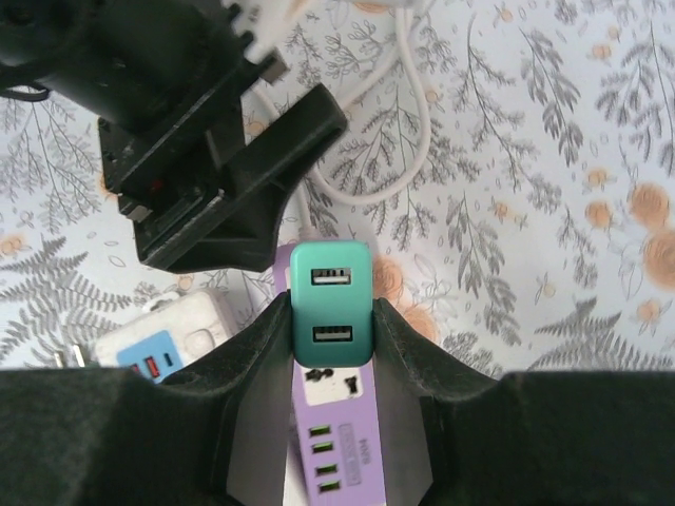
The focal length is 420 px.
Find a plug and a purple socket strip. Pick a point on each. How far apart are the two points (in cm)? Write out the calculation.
Plug: pixel (330, 307), depth ≈ 12.9 cm
Purple socket strip: pixel (341, 432), depth ≈ 24.0 cm
Offset across the image ≈ 8.8 cm
Depth offset = 24.0 - 12.9 = 11.1 cm
Total distance = √(offset across the image² + depth offset²) = √(8.8² + 11.1²) = 14.2 cm
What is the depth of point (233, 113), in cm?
23.3
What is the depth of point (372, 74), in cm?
29.9
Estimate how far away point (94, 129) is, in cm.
29.7
